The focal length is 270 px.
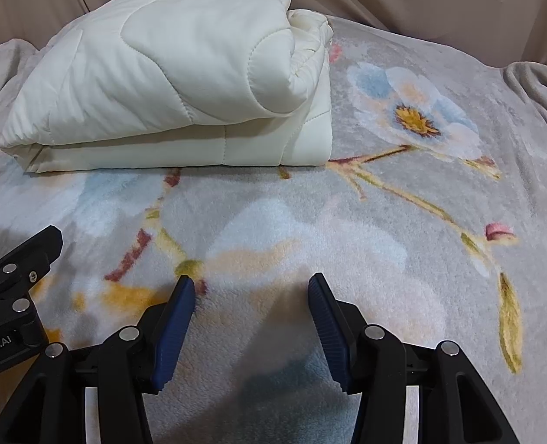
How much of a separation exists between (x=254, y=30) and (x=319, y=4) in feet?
1.334

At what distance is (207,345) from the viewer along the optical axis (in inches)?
3.93

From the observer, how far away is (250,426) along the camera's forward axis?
80mm

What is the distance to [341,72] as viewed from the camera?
9.98 inches

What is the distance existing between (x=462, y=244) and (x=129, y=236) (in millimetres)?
198

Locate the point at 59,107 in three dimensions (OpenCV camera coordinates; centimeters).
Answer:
(-12.4, -6.7, 10.8)

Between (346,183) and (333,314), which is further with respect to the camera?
(346,183)

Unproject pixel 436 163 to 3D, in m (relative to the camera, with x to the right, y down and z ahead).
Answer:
(0.135, -0.046, 0.188)

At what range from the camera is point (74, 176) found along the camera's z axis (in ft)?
0.517

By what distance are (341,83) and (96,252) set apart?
0.867 feet

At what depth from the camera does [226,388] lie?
0.293ft

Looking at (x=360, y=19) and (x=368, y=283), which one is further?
(x=360, y=19)

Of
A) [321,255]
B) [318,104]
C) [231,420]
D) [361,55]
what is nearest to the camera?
[231,420]

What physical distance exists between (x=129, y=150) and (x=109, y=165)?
25 mm

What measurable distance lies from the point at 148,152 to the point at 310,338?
0.444 feet

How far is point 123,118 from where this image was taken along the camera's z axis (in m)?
0.112

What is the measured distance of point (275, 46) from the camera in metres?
0.093

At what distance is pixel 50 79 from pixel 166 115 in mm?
98

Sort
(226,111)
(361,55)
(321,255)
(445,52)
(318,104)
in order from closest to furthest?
(226,111), (321,255), (318,104), (361,55), (445,52)

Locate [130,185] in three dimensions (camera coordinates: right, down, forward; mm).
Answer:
(-92, -23, 155)

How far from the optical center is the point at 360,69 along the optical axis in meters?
0.257

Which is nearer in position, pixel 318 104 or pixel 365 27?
pixel 318 104

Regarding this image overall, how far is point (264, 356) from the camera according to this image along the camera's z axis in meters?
0.099
